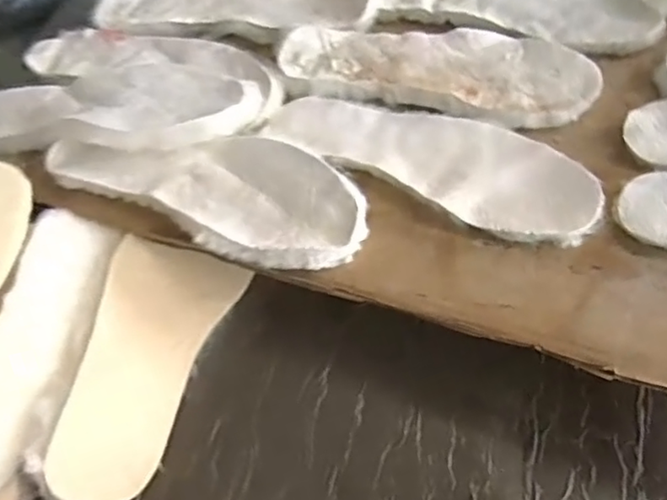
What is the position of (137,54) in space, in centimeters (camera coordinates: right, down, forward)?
(-17.3, -18.1, 67.0)

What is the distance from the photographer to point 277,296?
529 mm

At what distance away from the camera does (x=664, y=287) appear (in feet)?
1.27

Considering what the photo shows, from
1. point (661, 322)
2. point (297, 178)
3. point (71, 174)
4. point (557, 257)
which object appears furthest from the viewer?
point (71, 174)

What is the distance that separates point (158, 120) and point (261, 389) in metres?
0.23

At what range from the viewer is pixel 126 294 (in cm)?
51.4

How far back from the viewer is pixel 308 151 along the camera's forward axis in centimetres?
51.4

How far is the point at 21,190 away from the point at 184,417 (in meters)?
0.21

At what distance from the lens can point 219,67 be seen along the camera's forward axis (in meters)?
0.62

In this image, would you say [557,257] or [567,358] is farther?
[557,257]

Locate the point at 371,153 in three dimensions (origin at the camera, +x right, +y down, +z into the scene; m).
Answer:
(0.034, -0.075, 0.513)

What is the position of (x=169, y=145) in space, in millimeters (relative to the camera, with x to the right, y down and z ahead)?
(-122, -81, 555)

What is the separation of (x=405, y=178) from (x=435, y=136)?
0.05m

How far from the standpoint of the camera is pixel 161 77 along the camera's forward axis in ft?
2.00

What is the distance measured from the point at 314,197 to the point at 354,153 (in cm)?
5.3

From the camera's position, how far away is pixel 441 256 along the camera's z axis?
0.45 metres

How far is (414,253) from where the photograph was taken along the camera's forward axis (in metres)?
0.46

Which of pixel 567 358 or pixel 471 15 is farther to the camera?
pixel 471 15

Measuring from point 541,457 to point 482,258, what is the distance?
0.15 metres

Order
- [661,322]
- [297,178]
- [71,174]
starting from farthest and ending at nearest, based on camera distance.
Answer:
[71,174] > [297,178] > [661,322]

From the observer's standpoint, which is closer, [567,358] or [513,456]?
[567,358]

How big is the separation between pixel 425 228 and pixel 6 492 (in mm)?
329

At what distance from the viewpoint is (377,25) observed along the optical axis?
626 mm
